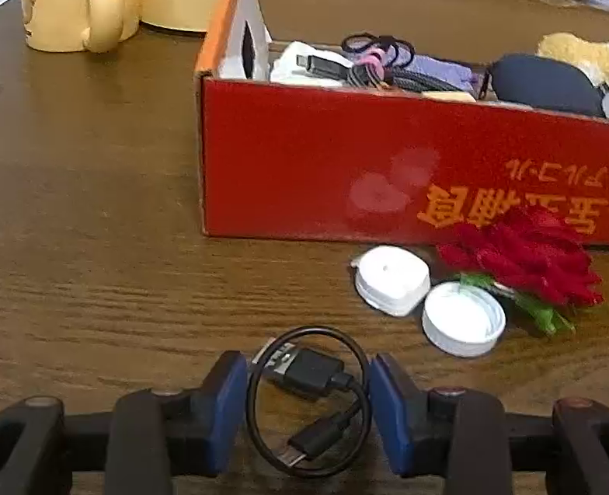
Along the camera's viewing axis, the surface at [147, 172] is 11 inches out.
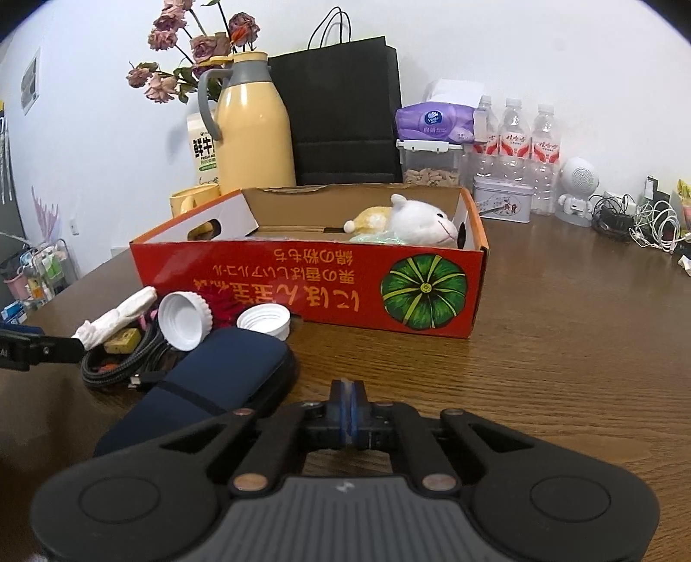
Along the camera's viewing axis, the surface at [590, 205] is 19 inches out.
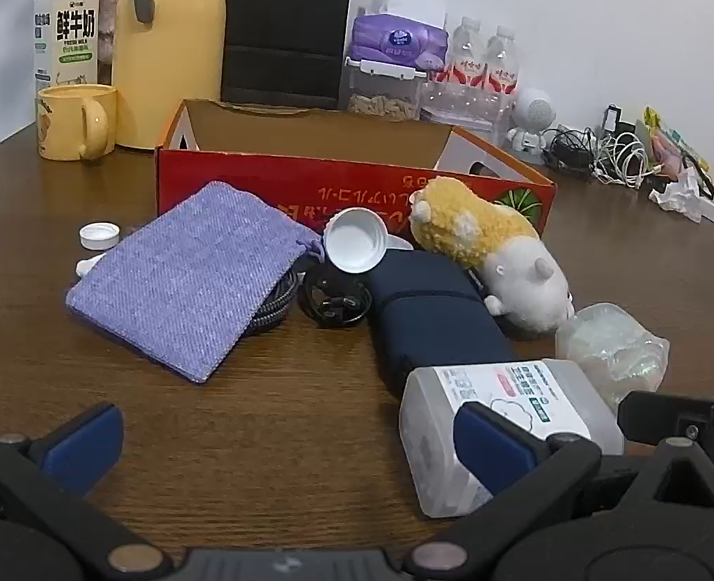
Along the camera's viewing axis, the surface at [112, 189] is 18 inches out.
